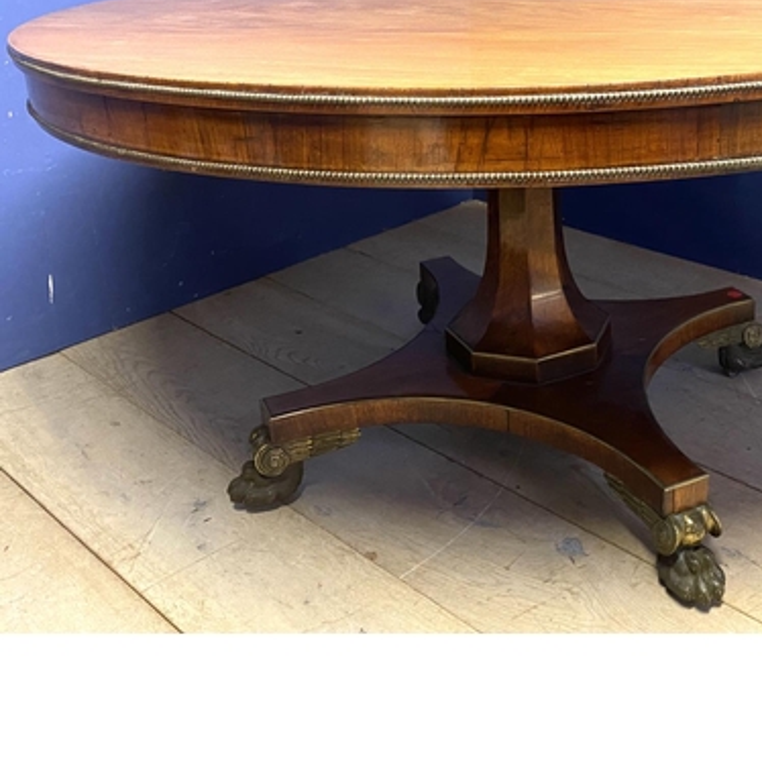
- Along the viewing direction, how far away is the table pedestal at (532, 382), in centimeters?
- 242.5 centimeters
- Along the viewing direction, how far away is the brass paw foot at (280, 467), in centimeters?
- 237.5 centimeters
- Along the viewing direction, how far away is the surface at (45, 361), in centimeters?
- 287.6 centimeters
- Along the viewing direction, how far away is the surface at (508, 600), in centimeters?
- 218.8 centimeters
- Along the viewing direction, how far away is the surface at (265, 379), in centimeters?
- 276.9 centimeters
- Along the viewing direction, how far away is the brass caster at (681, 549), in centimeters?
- 218.5 centimeters
